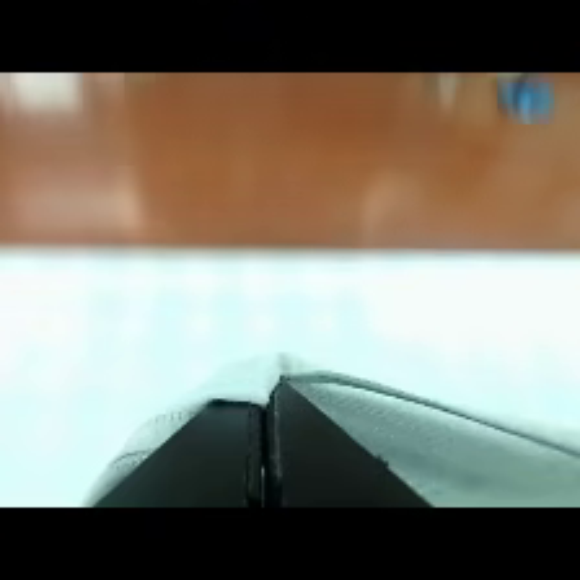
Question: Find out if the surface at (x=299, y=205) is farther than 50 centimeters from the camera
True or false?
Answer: True.

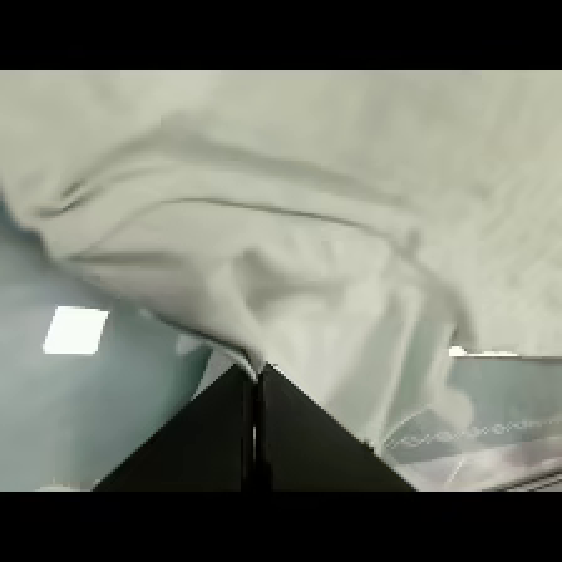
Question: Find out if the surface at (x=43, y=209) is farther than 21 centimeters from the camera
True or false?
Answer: False.

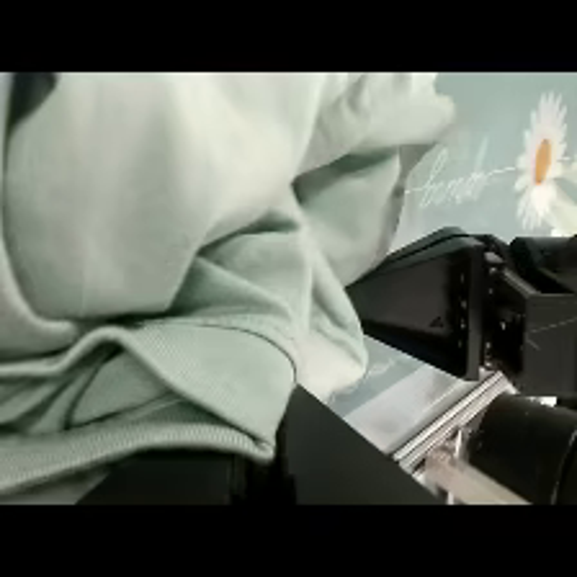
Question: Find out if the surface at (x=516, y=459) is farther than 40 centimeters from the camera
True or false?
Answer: True.

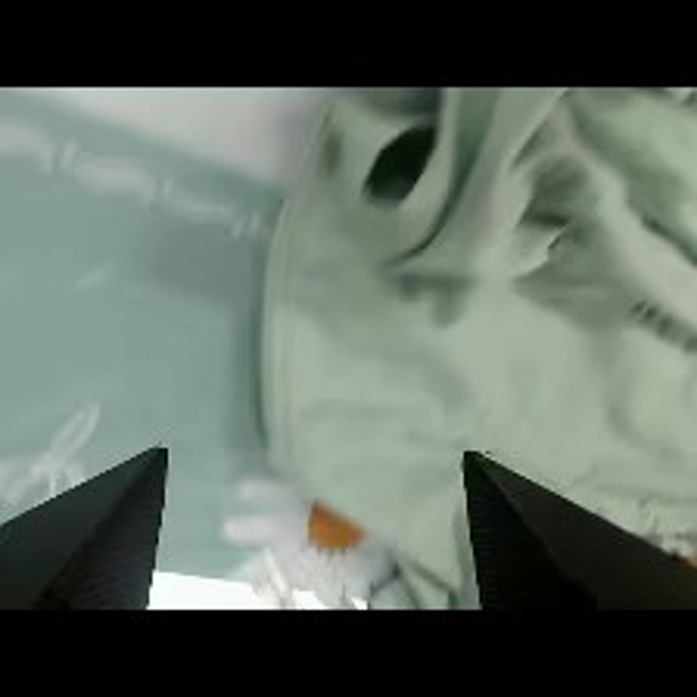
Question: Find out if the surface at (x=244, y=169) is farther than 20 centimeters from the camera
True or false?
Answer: True.

